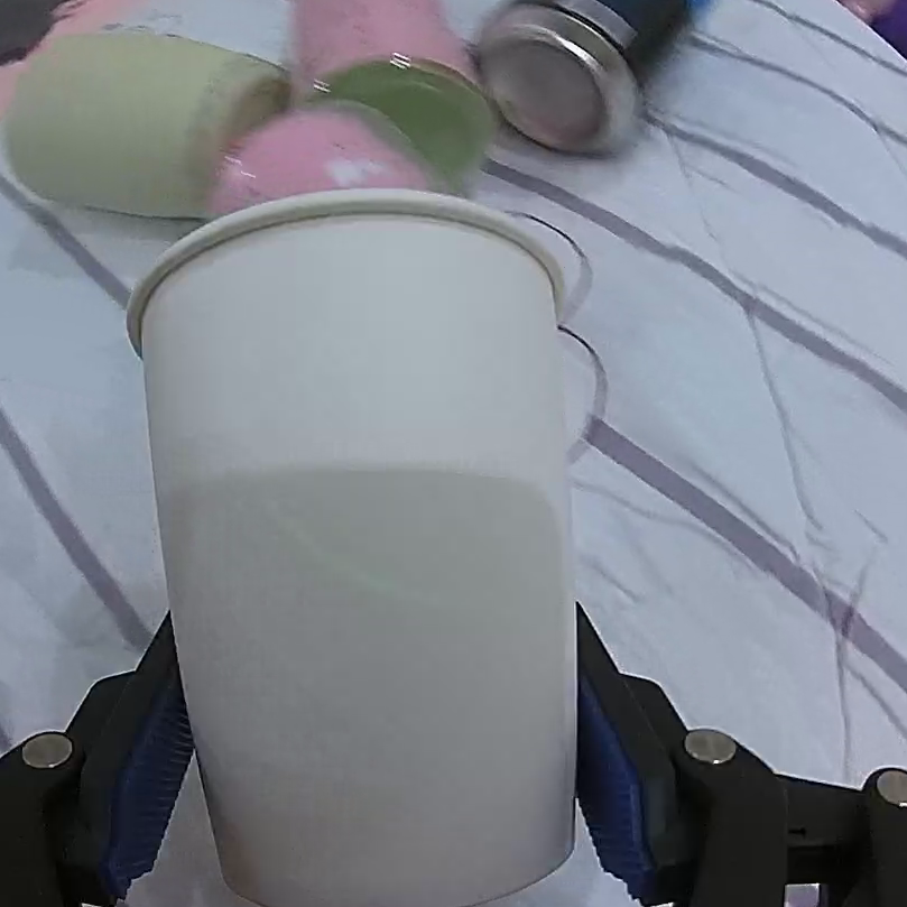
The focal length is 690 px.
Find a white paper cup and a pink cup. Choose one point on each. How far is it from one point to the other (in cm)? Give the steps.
White paper cup: pixel (351, 360), depth ≈ 8.0 cm
Pink cup: pixel (320, 148), depth ≈ 17.0 cm
Offset across the image ≈ 6.9 cm
Depth offset = 17.0 − 8.0 = 9.0 cm
Straight-line distance = √(offset across the image² + depth offset²) = √(6.9² + 9.0²) = 11.3 cm
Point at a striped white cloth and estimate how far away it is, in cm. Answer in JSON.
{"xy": [831, 507], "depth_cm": 15.4}
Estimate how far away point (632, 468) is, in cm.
17.4
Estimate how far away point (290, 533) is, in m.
0.079
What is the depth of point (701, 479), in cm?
16.8
